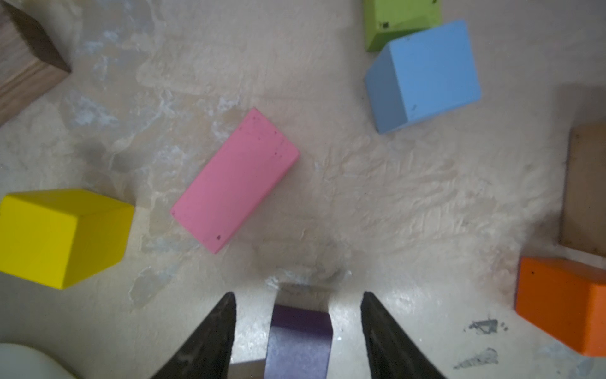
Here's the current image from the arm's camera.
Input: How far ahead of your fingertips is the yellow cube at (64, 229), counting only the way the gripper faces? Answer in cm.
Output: That'd be 0.5 cm.
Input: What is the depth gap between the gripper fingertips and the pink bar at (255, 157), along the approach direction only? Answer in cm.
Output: 3.1 cm.
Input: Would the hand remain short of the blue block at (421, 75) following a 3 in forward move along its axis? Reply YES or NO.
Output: NO
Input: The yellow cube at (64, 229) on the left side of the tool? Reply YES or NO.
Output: YES
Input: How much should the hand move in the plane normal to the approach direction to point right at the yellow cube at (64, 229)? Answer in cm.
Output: Go 9.4 cm left and 3.6 cm up.
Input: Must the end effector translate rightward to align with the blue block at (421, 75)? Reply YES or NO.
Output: YES
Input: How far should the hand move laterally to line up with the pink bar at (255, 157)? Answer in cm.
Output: It's 2.1 cm left.
